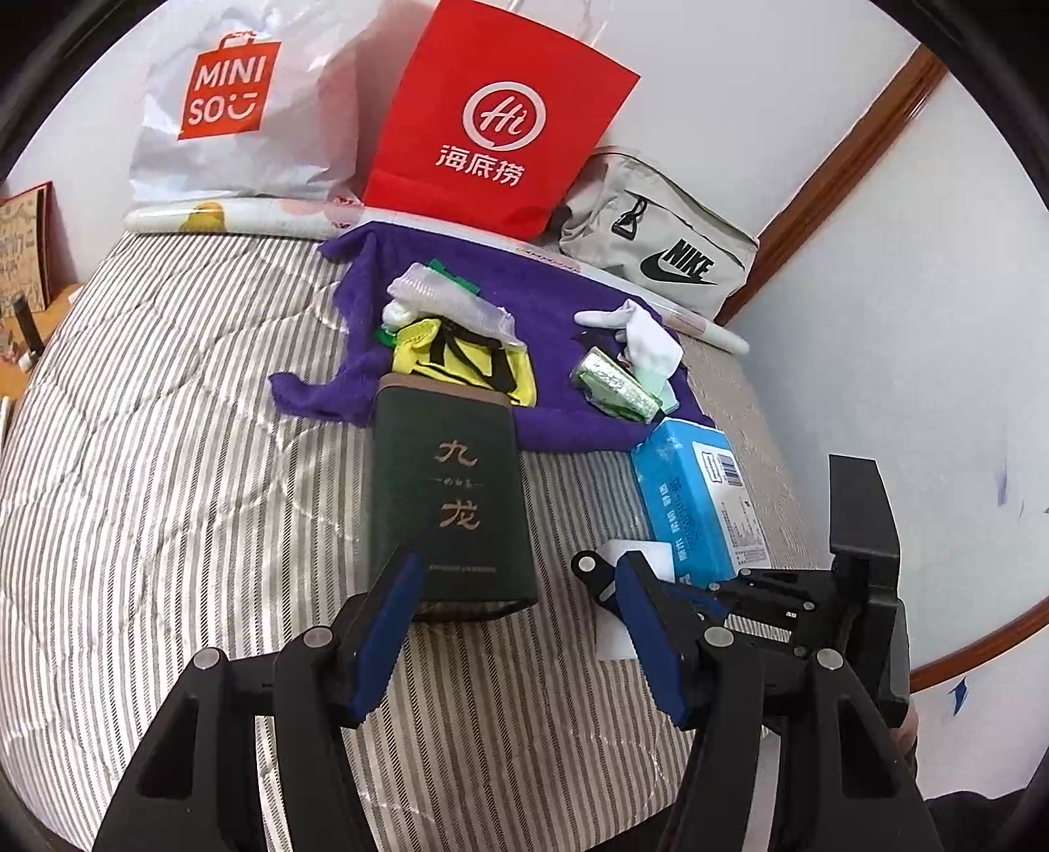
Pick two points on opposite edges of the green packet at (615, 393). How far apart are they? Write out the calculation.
True span ≈ 7.6 cm
Opposite edges: (580, 361), (649, 423)
Span in the image = √((649 - 580)² + (423 - 361)²) = 93 px
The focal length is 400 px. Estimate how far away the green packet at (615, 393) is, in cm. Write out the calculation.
Distance = focal length · true span / span in the image = 400 · 7.6 / 93 = 32.7 cm
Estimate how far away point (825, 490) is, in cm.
57.9
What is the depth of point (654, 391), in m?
0.372
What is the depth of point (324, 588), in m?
0.190
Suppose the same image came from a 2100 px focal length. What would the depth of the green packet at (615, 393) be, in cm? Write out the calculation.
Distance = focal length · true span / span in the image = 2100 · 7.6 / 93 = 171.6 cm
